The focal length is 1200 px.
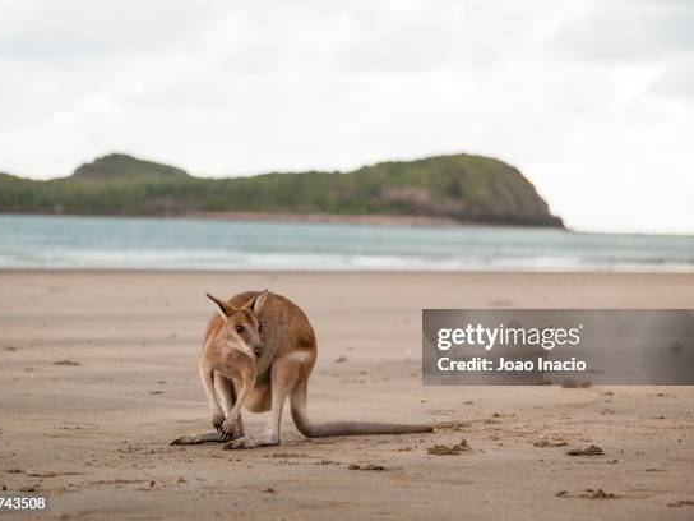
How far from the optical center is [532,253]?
56463mm

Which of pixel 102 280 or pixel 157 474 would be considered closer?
pixel 157 474

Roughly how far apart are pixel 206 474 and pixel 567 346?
7.53 m

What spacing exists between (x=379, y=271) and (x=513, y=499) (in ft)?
85.1

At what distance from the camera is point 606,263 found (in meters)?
44.1

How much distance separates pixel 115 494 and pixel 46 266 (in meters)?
25.6

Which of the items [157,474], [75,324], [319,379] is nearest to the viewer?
[157,474]

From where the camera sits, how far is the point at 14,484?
17.7 ft

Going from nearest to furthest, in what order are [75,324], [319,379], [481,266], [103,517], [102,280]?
1. [103,517]
2. [319,379]
3. [75,324]
4. [102,280]
5. [481,266]

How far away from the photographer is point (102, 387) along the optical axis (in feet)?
30.1

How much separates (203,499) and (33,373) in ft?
17.2

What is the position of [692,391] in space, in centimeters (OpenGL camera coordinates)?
(276, -104, -955)

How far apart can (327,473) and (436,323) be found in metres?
9.80

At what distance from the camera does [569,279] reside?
28.4 metres

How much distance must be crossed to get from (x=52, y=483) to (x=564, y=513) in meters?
2.29

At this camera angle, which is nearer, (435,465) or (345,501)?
(345,501)

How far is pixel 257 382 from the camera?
6.81 metres

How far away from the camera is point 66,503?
4974 mm

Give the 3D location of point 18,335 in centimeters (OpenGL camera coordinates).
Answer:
(-359, -82, -1312)

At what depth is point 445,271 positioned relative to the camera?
32.3 m

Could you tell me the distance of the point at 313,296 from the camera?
2011 cm

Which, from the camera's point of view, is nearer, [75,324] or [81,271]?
[75,324]

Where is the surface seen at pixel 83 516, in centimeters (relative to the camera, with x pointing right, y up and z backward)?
(-104, -101, -474)
